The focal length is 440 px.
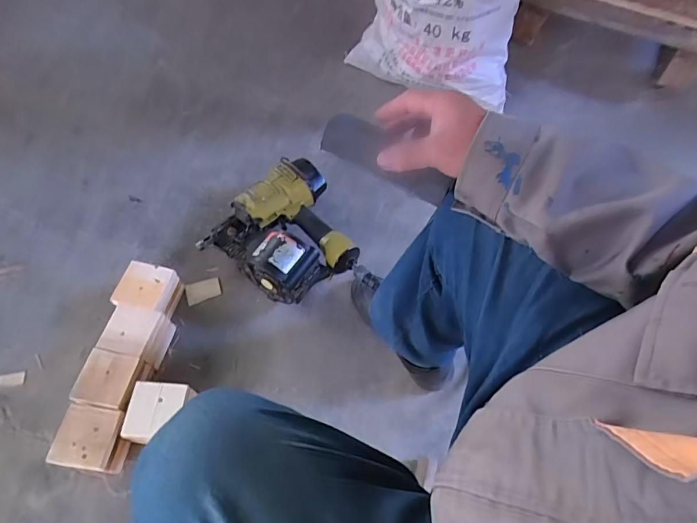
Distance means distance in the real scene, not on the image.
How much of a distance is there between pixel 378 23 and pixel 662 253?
942 millimetres

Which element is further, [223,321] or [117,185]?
[117,185]

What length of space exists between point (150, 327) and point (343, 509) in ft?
2.004

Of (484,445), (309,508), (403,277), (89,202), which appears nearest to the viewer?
(484,445)

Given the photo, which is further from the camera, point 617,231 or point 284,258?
point 284,258

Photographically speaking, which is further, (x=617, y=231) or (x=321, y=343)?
(x=321, y=343)

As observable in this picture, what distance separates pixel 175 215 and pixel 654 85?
133.7 centimetres

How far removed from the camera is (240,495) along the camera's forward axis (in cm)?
32.1

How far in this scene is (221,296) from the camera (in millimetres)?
930

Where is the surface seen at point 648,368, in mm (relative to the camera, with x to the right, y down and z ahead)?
(171, 61, 249)

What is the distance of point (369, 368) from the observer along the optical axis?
2.757ft

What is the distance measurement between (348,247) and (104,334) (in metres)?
0.479

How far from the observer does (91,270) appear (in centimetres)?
94.5

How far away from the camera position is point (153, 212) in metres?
1.030

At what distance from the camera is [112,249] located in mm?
965

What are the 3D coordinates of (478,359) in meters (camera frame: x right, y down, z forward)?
(0.136, 0.103, 0.457)

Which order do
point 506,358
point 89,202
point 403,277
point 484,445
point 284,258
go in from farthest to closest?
point 89,202, point 284,258, point 403,277, point 506,358, point 484,445

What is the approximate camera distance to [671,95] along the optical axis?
1.244 meters

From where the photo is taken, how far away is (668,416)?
236 millimetres

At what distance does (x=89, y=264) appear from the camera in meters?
0.947

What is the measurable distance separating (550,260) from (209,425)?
1.053ft

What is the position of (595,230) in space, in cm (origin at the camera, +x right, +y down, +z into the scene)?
(20.6, -2.6, 36.5)

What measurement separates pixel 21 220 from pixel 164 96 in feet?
1.503
